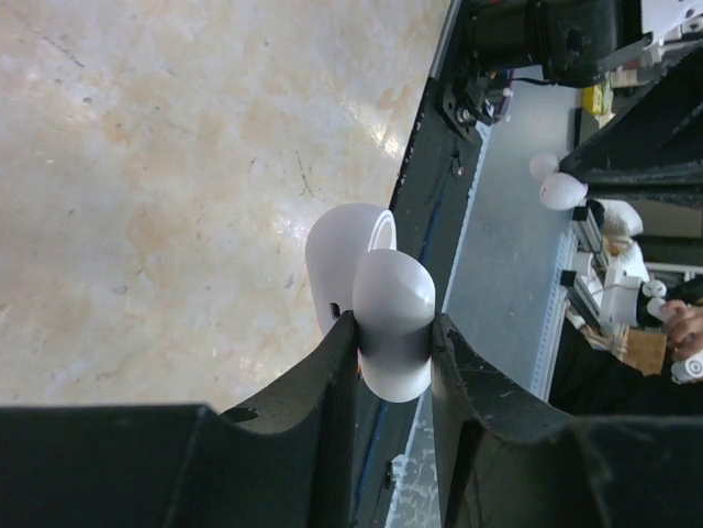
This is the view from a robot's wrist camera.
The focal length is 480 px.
estimated depth of the point at [403, 145] = 16 inches
depth to the point at [454, 359] = 4 inches
the point at [491, 87] z distance from camera = 20 inches
the point at [149, 362] camera depth = 10 inches
the point at [171, 488] → the point at [491, 87] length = 21 inches
farther from camera (the point at [171, 488] vs the point at [651, 289]) = the point at [651, 289]
viewer distance to the point at [499, 454] = 2 inches
